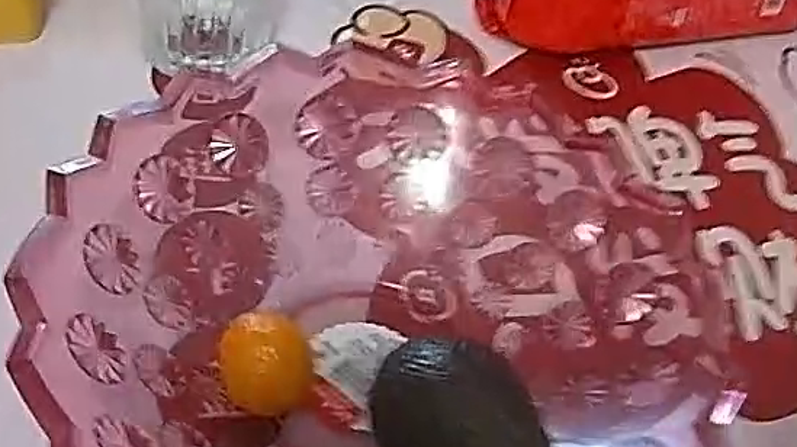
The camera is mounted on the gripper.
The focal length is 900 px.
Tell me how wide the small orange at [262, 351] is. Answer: About 35 mm across.
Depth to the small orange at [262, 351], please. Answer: 338 mm.
